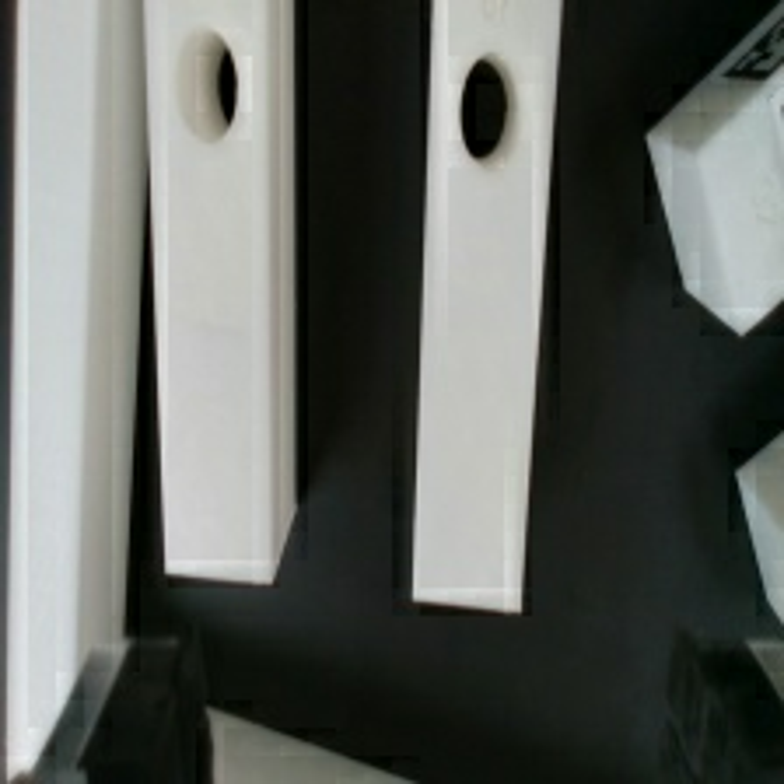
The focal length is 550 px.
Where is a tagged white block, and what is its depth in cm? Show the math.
Location: (488, 176)
Edge pixels: (426, 302), (538, 306)
Size in pixels = sqrt((538 - 426)**2 + (306 - 302)**2) = 112 px
True size ~ 2.8 cm
Distance from the camera = focal length * true size / size in pixels = 550 * 2.8 / 112 = 13.8 cm
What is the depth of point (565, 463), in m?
0.178
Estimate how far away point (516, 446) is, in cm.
14.6
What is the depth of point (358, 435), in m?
0.180
